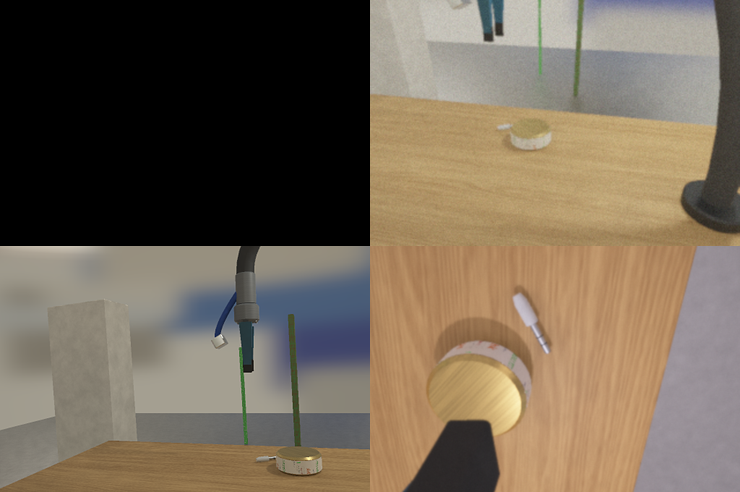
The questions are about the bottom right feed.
Measured at the fingertips, my distance to the plug located at (530, 320) is 7.6 in.
Moving straight along its axis, the tool tip reaches the level of the can located at (480, 386) after 6.2 in.
For alignment with the can located at (480, 386), the direction of travel is left.
